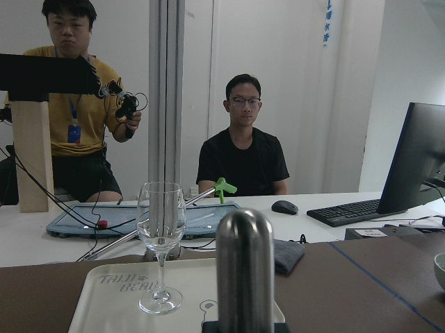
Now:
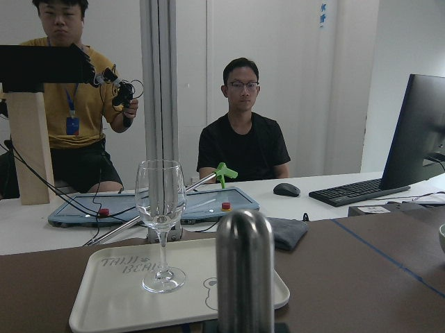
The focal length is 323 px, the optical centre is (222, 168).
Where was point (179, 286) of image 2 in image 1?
[175, 307]
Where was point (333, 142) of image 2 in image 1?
[332, 159]
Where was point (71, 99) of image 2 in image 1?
[75, 107]
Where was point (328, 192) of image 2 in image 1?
[326, 211]
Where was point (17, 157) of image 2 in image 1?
[18, 164]
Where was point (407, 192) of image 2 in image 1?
[404, 214]
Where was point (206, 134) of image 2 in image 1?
[207, 148]
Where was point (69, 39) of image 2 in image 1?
[76, 50]
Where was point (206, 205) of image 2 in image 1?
[204, 219]
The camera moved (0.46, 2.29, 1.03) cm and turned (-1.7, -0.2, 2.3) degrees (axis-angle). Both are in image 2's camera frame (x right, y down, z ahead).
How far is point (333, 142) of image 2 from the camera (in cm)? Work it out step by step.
Same point in image 1: (332, 159)
Lens distortion: small
Without the rotation = (332, 159) rotated by (1.7, 0.2, -2.3) degrees = (333, 145)
Parallax in y = 145 - 142 = 3 px, too small to triangulate
Estimated depth ~ 250.4 cm
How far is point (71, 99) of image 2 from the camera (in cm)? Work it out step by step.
Same point in image 1: (75, 107)
Lens distortion: small
Without the rotation = (75, 107) rotated by (1.7, 0.2, -2.3) degrees = (73, 103)
Parallax in y = 103 - 99 = 4 px, too small to triangulate
Estimated depth ~ 161.4 cm
